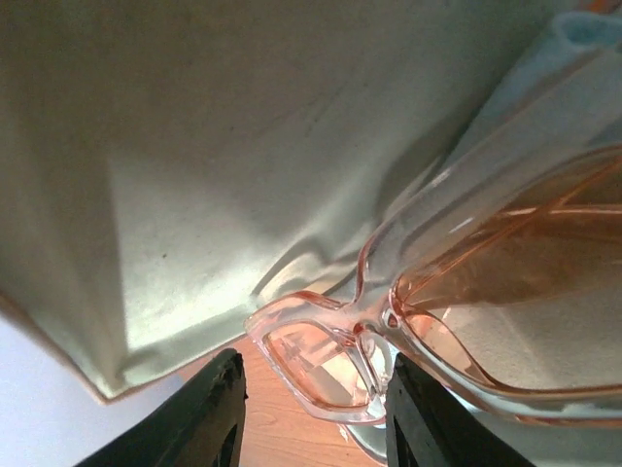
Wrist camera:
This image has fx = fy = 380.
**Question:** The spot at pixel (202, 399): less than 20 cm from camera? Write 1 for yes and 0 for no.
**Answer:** 1

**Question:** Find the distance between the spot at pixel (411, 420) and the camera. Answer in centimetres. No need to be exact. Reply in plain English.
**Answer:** Depth: 7 cm.

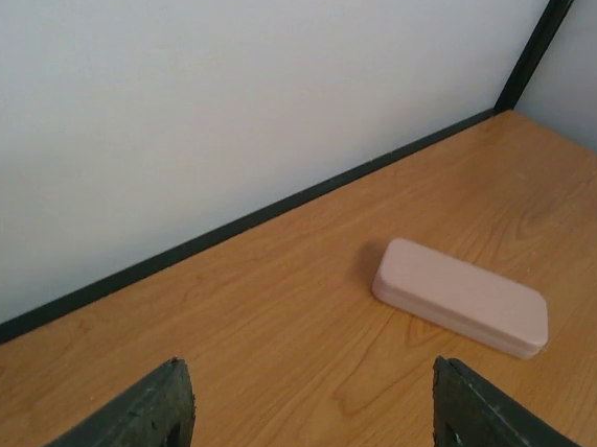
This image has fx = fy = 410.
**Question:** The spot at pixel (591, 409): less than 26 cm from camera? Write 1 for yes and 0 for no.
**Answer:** 0

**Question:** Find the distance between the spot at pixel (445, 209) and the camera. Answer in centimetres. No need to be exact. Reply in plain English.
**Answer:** Depth: 53 cm.

